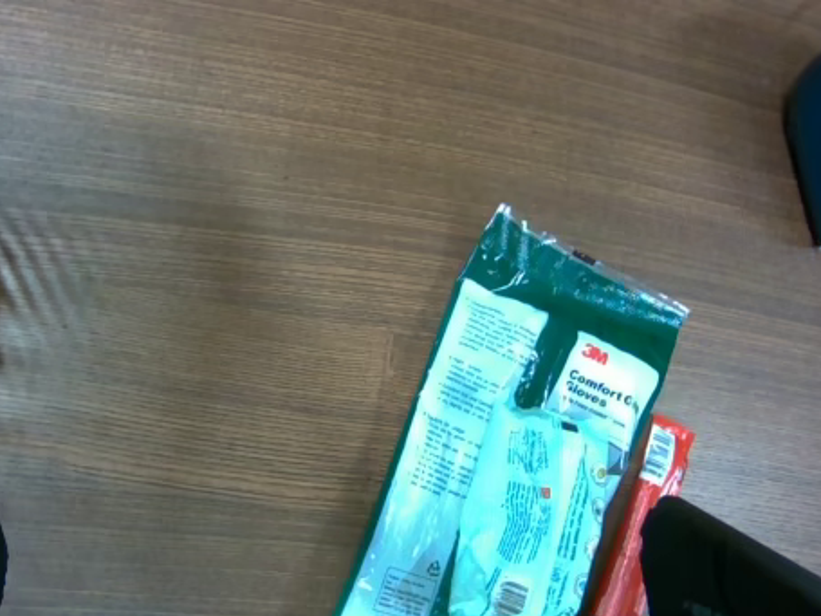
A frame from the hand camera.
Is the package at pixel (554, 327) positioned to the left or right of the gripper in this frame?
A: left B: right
B: right
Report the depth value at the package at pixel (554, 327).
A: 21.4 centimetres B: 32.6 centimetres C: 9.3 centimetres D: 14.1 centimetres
B: 32.6 centimetres
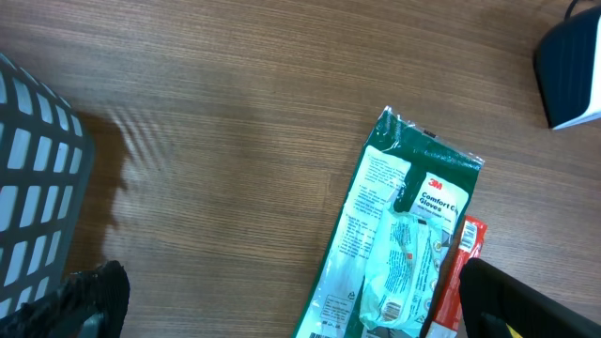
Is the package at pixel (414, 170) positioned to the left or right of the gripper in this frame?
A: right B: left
A: right
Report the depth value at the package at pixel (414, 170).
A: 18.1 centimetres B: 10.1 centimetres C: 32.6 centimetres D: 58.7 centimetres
C: 32.6 centimetres
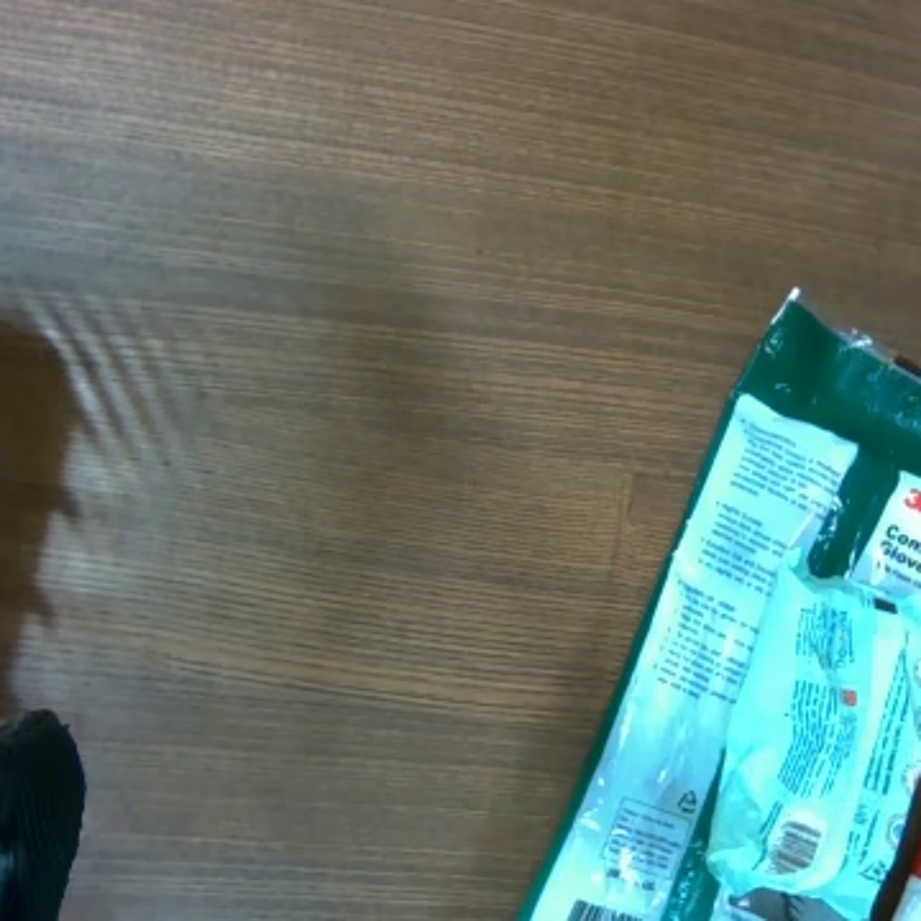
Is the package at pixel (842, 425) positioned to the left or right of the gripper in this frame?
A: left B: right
B: right
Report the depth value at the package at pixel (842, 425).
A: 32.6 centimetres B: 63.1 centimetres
A: 32.6 centimetres
